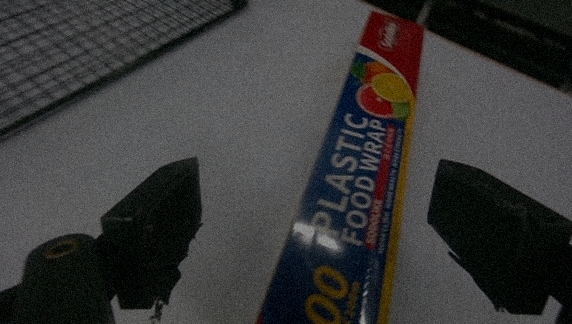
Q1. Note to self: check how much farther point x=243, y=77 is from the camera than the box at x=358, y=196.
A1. 12.0 cm

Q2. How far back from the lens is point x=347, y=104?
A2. 19.5 cm

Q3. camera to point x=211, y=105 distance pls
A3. 25.0 cm

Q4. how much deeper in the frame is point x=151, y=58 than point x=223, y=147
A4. 4.5 cm

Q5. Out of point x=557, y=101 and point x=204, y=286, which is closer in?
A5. point x=204, y=286

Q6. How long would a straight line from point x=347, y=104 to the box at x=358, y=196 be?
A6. 7.0 cm

